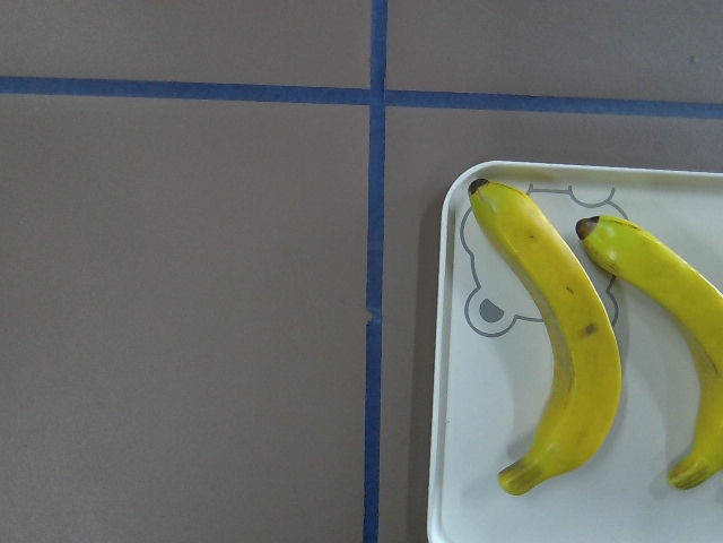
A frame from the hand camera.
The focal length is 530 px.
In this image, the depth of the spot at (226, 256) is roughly 32.5 centimetres.
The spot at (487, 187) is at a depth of 30.7 centimetres.
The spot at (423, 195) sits 33.2 centimetres from the camera.
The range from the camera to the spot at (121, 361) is 32.4 centimetres.
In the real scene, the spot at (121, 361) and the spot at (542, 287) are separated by 25.9 centimetres, point to point.
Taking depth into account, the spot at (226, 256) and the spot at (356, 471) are 16.0 centimetres apart.
